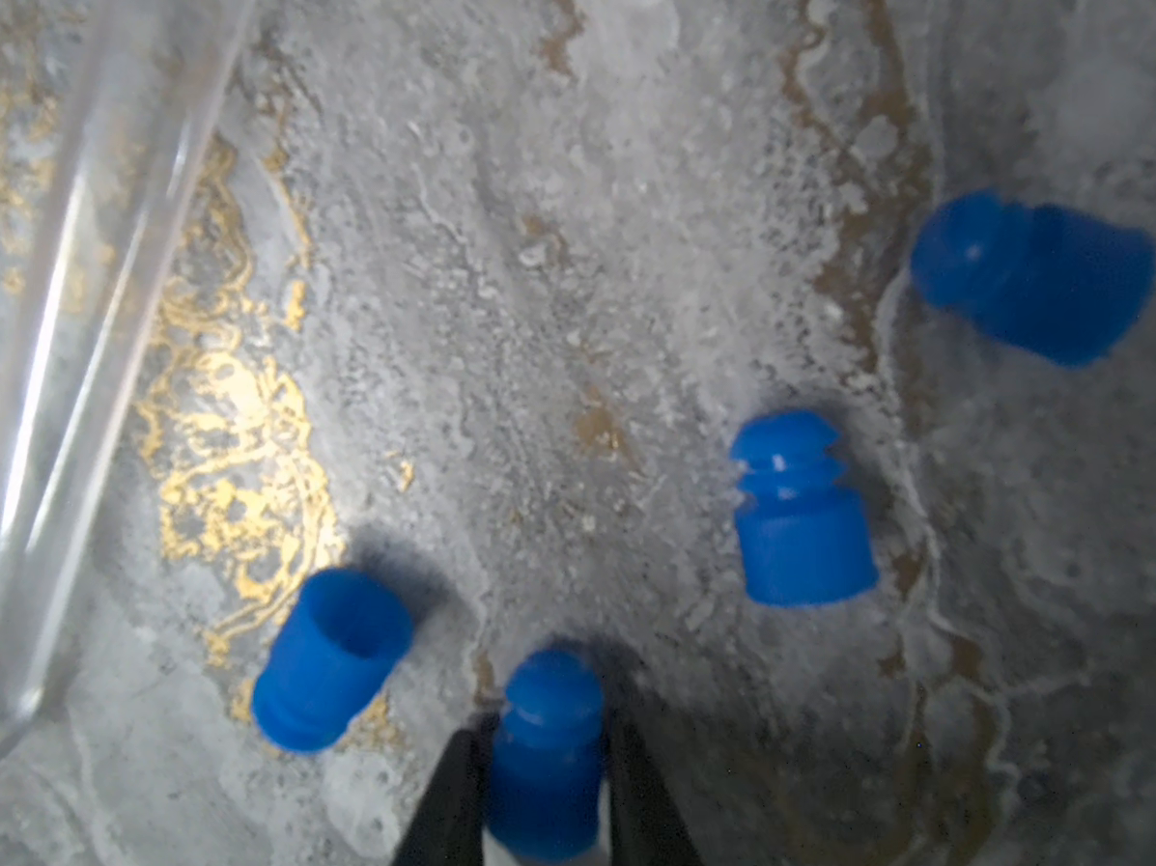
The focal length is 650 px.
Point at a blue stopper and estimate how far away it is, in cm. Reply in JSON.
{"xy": [348, 629], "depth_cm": 8.1}
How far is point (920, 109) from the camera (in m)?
0.080
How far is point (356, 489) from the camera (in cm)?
9.0
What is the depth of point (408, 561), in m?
0.092
